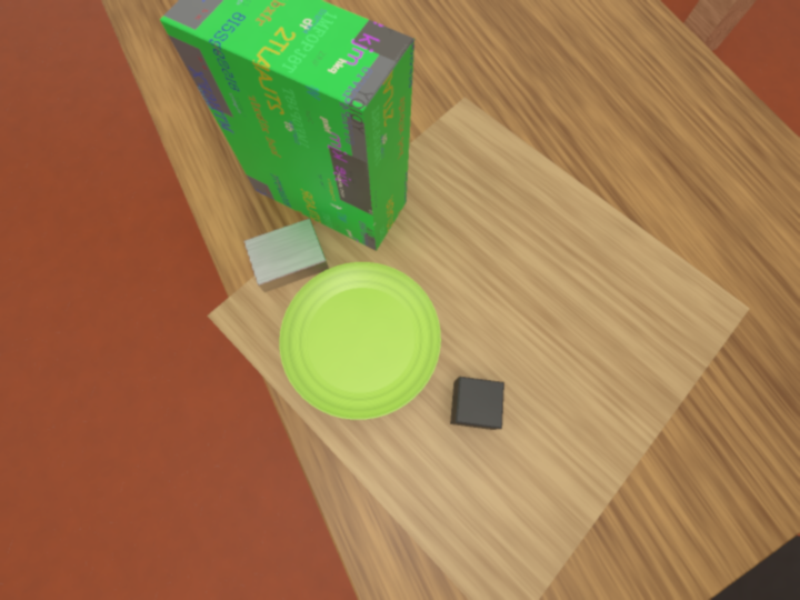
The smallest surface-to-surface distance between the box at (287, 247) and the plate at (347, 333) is 4 mm.
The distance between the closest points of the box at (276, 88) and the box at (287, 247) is 8 mm.
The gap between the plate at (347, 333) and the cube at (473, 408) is 21 mm.
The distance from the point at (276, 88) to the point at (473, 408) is 283 mm.
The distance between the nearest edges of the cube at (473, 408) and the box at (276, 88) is 156 mm.
